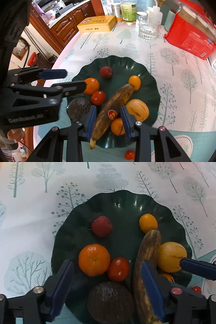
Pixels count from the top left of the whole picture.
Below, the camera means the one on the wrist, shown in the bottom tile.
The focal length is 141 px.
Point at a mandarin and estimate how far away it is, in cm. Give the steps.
Pixel: (94, 259)
Endpoints: (94, 243), (94, 276)
Span in the image = 276 - 243 = 33 px
Physical span ≈ 4.6 cm
Depth = focal length * physical span / span in the image = 141 * 4.6 / 33 = 19.7 cm
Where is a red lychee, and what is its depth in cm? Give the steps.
Pixel: (102, 226)
Endpoints: (94, 219), (109, 234)
Span in the image = sqrt((109 - 94)^2 + (234 - 219)^2) = 21 px
Physical span ≈ 3.3 cm
Depth = focal length * physical span / span in the image = 141 * 3.3 / 21 = 22.2 cm
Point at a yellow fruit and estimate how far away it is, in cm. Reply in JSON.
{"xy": [171, 257], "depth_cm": 19.2}
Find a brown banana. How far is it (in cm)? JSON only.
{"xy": [146, 255], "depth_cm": 19.4}
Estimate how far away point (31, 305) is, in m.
0.063
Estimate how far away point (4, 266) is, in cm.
19.0
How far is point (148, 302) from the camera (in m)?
0.172
